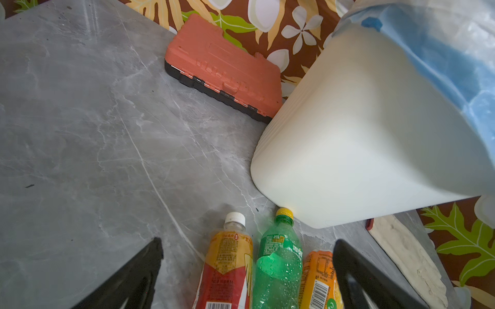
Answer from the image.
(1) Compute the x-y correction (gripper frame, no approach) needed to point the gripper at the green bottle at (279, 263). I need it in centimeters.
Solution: 4.3 cm right / 12.8 cm down.
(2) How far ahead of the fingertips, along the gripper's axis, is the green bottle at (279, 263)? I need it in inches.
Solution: 3.0 in.
